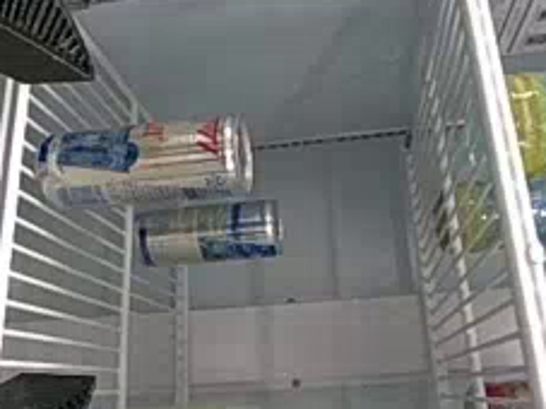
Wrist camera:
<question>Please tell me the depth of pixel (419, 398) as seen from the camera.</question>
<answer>Its depth is about 558 millimeters.</answer>
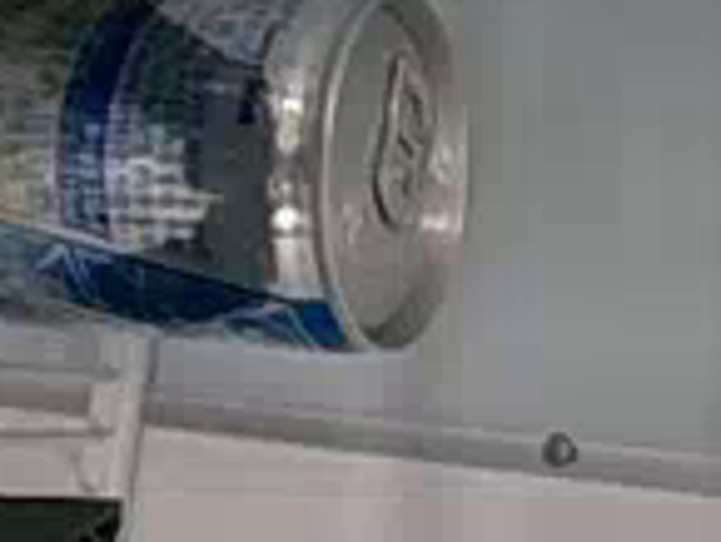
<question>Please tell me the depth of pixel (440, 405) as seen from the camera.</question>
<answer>Its depth is about 315 millimeters.</answer>
